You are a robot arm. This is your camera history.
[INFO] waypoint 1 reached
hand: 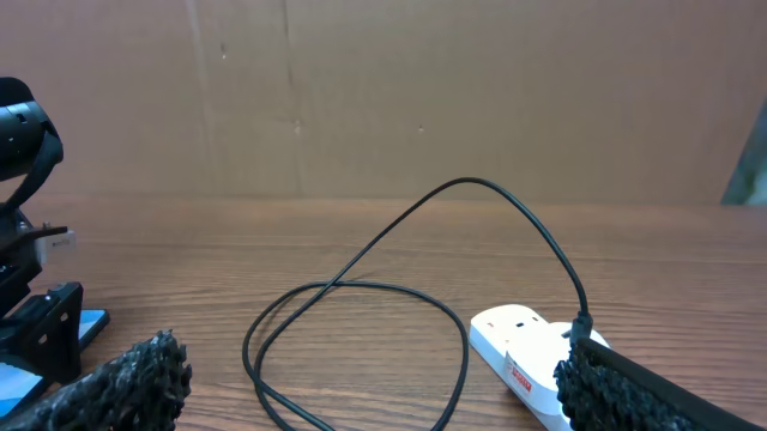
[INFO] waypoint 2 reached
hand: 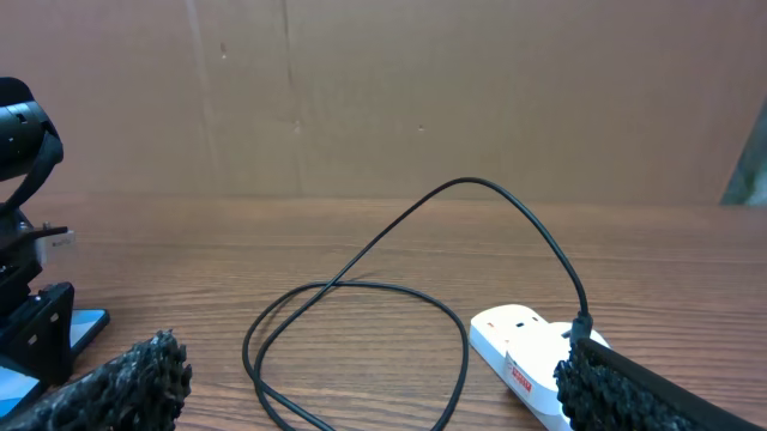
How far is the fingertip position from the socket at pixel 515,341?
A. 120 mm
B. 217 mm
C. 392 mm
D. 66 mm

B

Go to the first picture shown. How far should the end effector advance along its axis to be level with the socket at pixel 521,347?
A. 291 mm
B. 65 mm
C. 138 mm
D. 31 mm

C

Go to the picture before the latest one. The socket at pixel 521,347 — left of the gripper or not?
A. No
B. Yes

A

